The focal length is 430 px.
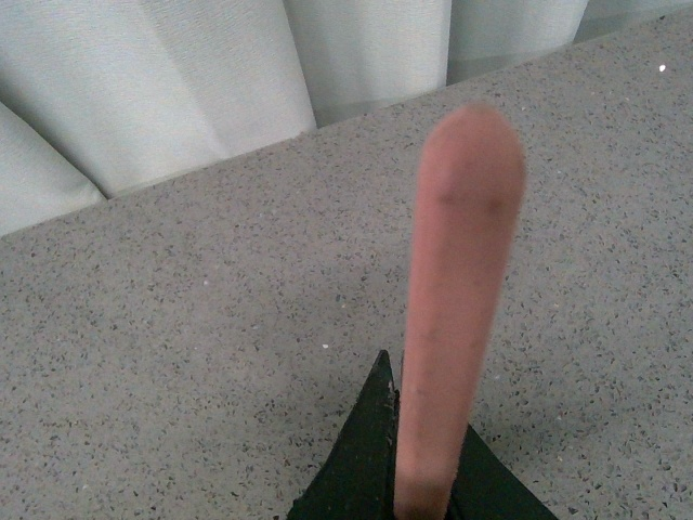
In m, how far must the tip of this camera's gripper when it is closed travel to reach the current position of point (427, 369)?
0.05

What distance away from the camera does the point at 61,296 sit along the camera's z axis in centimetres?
28.0

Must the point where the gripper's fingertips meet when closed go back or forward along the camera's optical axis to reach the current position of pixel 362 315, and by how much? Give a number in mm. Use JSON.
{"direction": "forward", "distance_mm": 147}

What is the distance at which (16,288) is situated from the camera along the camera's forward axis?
28.7 centimetres

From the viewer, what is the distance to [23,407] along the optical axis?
0.819 ft

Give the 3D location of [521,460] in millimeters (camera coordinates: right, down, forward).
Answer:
(84, 94, 206)

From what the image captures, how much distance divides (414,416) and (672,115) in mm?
329

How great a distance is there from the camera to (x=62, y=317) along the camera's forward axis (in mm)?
273

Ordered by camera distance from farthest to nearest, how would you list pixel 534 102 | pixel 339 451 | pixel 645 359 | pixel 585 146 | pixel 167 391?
pixel 534 102 → pixel 585 146 → pixel 167 391 → pixel 645 359 → pixel 339 451

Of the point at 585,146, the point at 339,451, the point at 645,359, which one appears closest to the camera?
the point at 339,451

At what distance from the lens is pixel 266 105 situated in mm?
287

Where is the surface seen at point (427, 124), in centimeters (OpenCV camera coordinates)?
(5.7, -10.0, 30.4)

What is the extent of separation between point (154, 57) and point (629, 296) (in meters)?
0.29

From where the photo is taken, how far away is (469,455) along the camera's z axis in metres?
0.07

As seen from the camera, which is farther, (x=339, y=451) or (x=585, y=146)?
(x=585, y=146)

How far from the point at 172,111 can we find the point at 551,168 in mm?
245

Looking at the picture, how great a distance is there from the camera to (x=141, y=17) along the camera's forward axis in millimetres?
215

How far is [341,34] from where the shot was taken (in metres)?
0.29

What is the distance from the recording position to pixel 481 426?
215 millimetres

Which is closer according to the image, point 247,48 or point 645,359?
point 645,359

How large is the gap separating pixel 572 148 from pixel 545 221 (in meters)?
0.06

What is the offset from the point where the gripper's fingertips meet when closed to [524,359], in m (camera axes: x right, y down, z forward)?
(0.086, 0.027, 0.126)

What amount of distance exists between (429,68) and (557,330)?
201mm

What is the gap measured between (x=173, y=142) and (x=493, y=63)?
26.7 centimetres

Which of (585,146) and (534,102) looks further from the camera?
(534,102)

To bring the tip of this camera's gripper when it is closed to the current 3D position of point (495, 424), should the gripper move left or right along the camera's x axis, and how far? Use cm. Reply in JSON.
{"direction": "right", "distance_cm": 6.6}

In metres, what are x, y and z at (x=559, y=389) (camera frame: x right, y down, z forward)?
(0.108, 0.063, 0.218)
